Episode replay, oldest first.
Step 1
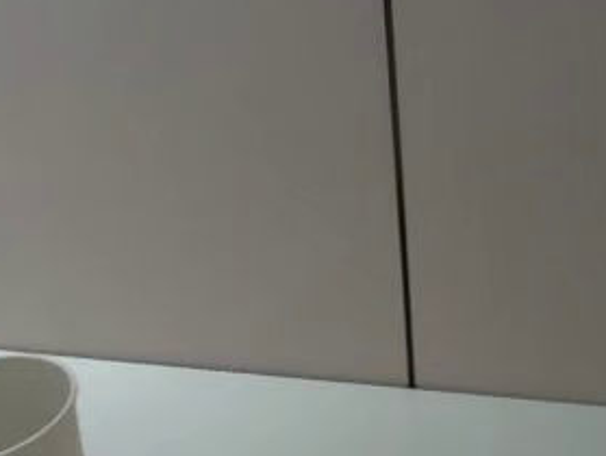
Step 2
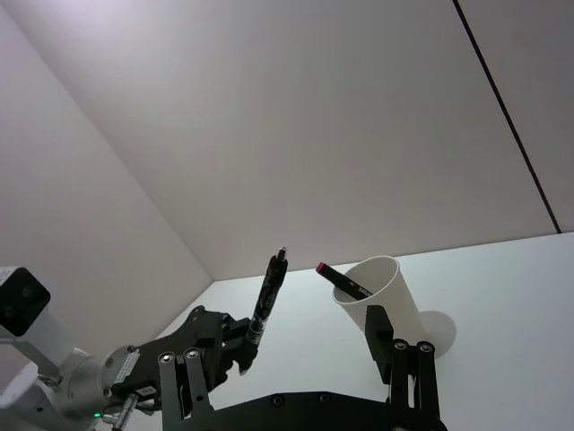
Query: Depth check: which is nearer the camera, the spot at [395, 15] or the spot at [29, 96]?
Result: The spot at [395, 15]
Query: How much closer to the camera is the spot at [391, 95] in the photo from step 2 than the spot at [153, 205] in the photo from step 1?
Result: 8.9 cm
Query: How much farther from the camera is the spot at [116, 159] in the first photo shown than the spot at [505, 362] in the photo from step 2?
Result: 18.5 cm
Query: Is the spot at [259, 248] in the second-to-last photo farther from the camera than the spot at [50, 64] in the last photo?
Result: No
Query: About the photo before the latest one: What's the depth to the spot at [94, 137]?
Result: Around 55.6 cm
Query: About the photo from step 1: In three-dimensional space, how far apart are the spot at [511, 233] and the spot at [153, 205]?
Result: Around 23.5 cm
